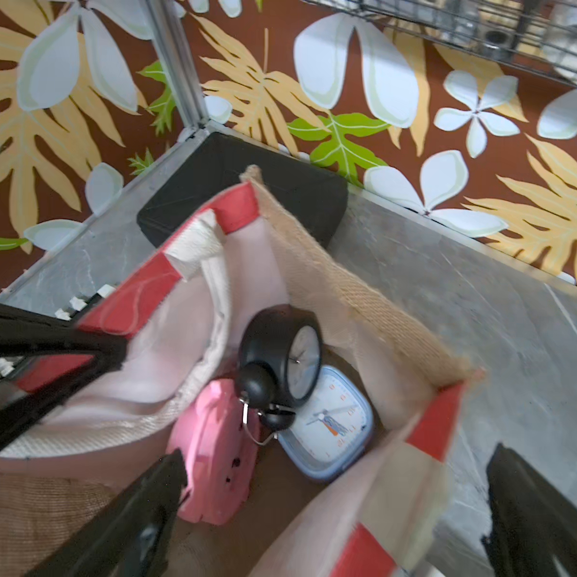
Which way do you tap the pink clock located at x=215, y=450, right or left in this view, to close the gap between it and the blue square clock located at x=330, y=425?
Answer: Right.
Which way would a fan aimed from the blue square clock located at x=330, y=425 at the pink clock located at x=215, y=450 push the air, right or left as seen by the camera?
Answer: Left.
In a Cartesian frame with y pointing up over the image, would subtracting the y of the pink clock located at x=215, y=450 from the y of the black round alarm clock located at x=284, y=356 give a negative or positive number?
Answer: Positive.
